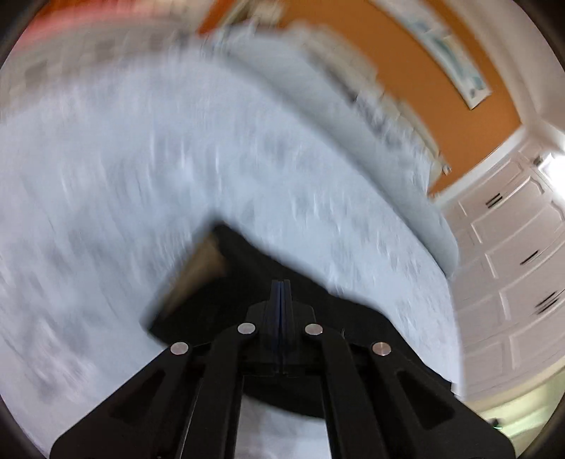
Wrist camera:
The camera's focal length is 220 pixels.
Question: From the camera, how far is the surface at (x=198, y=59)? In centimetres, please. Leave out the unit.
Answer: 52.8

Question: From the camera, how far is the surface at (x=173, y=91)? In centimetres, please. Leave out the unit.
Answer: 35.9

Question: From the camera, how far is the surface at (x=138, y=238)? In centimetres, please. Leave out the unit.
Answer: 19.6

Question: From the camera, how far is the surface at (x=320, y=159)? In centimetres, please. Leave out the unit.
Answer: 58.7

Question: From the camera, how far is the surface at (x=228, y=274)? In centimetres, please. Leave out the unit.
Answer: 24.3

Question: From the camera, how far is the surface at (x=332, y=153)? In centimetres, please. Leave out the unit.
Answer: 68.0

